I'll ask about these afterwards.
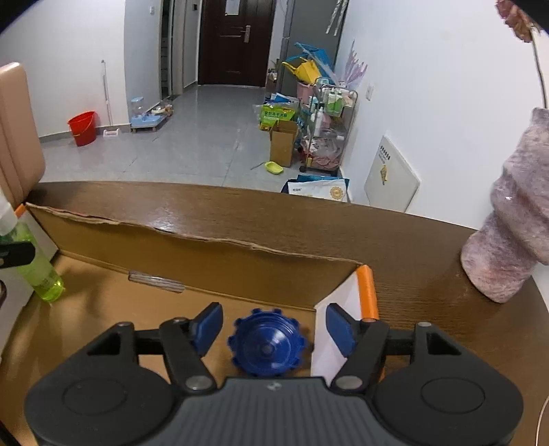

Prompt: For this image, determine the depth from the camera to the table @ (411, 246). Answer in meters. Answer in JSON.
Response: {"value_m": 0.3}

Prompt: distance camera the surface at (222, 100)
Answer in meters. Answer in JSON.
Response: {"value_m": 3.0}

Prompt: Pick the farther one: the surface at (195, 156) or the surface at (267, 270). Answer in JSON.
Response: {"value": "surface at (195, 156)"}

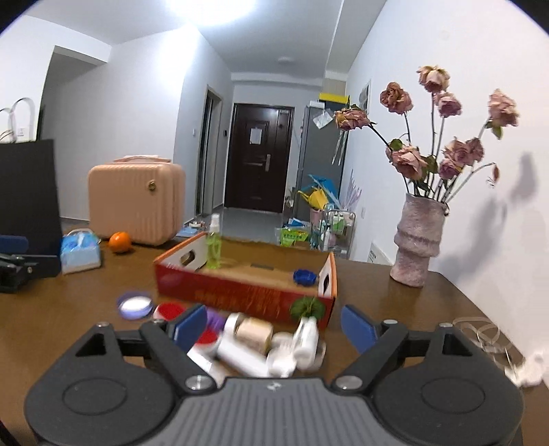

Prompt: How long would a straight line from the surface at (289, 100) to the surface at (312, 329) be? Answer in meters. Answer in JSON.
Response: {"value_m": 5.0}

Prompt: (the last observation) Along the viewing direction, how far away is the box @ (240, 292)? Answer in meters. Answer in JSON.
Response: {"value_m": 0.4}

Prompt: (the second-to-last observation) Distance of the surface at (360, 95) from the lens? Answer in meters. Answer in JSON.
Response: {"value_m": 1.4}

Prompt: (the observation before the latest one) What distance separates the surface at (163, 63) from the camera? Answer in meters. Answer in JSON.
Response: {"value_m": 2.5}

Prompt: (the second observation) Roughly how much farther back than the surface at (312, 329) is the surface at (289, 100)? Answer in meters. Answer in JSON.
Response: {"value_m": 4.0}

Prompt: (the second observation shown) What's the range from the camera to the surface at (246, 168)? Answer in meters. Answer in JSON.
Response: {"value_m": 4.8}

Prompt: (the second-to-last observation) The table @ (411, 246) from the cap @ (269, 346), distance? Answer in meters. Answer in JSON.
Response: {"value_m": 0.2}

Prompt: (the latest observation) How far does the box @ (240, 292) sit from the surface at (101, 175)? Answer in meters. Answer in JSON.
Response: {"value_m": 0.6}

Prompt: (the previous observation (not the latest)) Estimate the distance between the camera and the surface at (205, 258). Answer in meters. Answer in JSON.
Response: {"value_m": 0.2}

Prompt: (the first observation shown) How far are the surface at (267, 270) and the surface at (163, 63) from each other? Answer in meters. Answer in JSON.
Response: {"value_m": 3.7}

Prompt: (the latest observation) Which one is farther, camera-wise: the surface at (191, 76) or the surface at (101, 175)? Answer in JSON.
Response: {"value": "surface at (191, 76)"}

